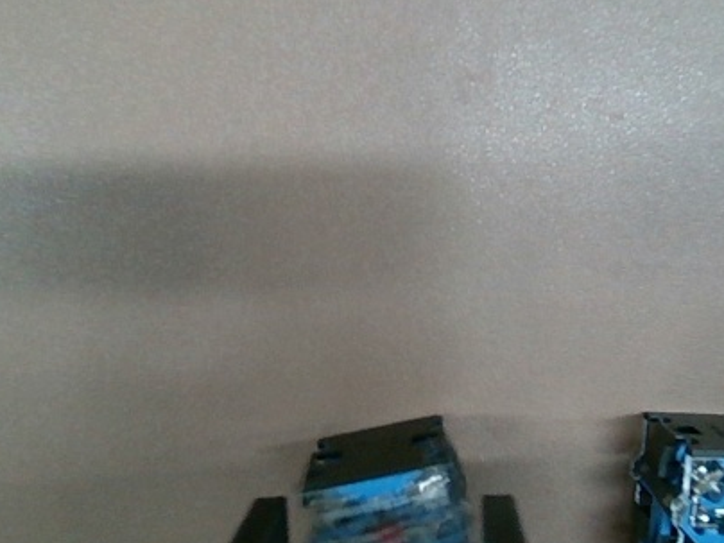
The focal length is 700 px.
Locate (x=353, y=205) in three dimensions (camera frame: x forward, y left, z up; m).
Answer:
(0.164, 0.002, 0.015)

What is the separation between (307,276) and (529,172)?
0.190ft

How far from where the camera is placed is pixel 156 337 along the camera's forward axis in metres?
0.17

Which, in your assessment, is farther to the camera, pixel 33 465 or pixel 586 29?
pixel 33 465

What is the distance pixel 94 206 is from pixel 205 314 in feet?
0.12

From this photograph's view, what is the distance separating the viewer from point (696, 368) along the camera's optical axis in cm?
16.6

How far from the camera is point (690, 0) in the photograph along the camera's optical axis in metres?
0.15

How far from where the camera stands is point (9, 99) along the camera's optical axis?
0.16 m

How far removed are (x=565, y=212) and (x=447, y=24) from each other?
5.1 centimetres

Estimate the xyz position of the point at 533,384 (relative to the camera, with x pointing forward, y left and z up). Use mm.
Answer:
(169, -43, -28)

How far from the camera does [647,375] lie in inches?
6.57

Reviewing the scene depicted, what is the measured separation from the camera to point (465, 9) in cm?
15.5

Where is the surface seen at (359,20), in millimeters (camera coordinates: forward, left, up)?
(157, 0, 56)

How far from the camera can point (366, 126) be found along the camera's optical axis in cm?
16.1

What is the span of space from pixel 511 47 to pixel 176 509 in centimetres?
13.9

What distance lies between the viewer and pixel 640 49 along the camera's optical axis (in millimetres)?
155

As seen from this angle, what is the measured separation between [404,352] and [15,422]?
0.315ft

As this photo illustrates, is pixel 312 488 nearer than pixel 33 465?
Yes

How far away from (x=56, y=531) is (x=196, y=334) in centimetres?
6.3

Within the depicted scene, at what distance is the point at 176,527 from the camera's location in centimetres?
17.9

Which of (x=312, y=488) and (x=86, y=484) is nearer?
(x=312, y=488)
